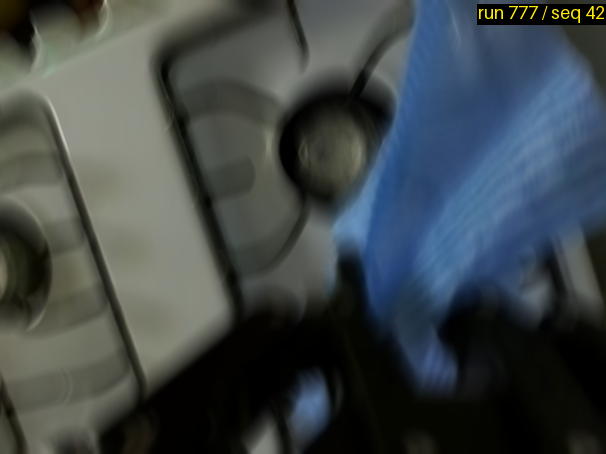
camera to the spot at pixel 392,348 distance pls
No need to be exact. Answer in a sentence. The spot at pixel 392,348 sits about 4in away.
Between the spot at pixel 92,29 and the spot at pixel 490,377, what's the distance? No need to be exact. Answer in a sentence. My estimate is 17in.
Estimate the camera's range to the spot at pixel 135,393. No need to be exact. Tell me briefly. Estimated at 16in.
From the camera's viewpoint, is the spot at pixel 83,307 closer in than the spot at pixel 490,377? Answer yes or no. no
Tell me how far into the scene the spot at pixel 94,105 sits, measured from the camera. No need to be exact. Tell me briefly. Approximately 15in.
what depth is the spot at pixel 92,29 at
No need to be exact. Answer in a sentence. The camera is 16in from the spot at pixel 92,29.
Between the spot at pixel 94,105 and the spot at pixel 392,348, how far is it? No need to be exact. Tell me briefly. Estimated: 14in.
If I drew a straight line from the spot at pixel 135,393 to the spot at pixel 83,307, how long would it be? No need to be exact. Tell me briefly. Roughly 4in in a straight line.
